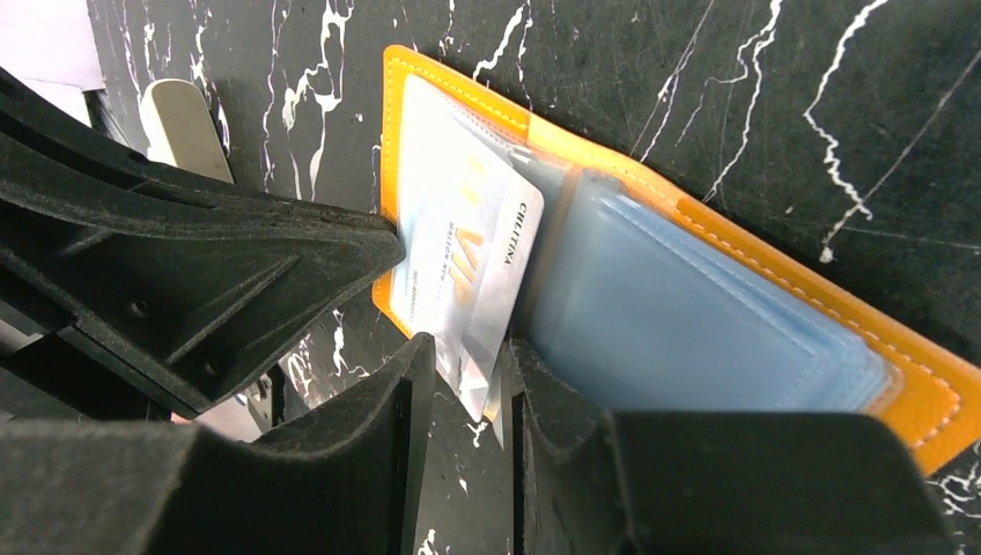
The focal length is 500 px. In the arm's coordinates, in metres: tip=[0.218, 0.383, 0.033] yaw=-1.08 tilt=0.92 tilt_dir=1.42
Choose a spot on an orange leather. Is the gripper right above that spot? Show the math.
Orange leather: pixel (928, 409)
Going straight down, the gripper lands at: (474, 337)
Error right in the picture ≈ 0.102 m
Error up in the picture ≈ 0.021 m, after correcting for the viewing angle (in raw pixels, the point is below the landing spot)
Picture right, in the arm's axes = (cos(yaw), sin(yaw)) = (cos(-1.08), sin(-1.08)) = (0.471, -0.882)
Picture up, in the arm's axes = (-sin(yaw), cos(yaw)) = (0.882, 0.471)
Move = error right × picture right + error up × picture up = 0.102 × (0.471, -0.882) + 0.021 × (0.882, 0.471) = (0.067, -0.080) m
Goal = tip + move = (0.218, 0.383) + (0.067, -0.080) = (0.285, 0.303) m
Length of the move = √(0.067² + (-0.080)²) = 0.104 m
Lined up (within 0.02 m)? 0.104 ≥ 0.02, so no
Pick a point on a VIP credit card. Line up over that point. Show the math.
VIP credit card: pixel (467, 201)
Going straight down, the gripper lands at: (474, 337)
Error right in the picture ≈ -0.001 m
Error up in the picture ≈ 0.041 m
Picture right, in the arm's axes = (cos(yaw), sin(yaw)) = (cos(-1.08), sin(-1.08)) = (0.471, -0.882)
Picture up, in the arm's axes = (-sin(yaw), cos(yaw)) = (0.882, 0.471)
Move = error right × picture right + error up × picture up = -0.001 × (0.471, -0.882) + 0.041 × (0.882, 0.471) = (0.036, 0.020) m
Goal = tip + move = (0.218, 0.383) + (0.036, 0.020) = (0.254, 0.403) m
Length of the move = √(0.036² + 0.020²) = 0.041 m
Lined up to begin with (within 0.02 m)? 0.041 ≥ 0.02, so no
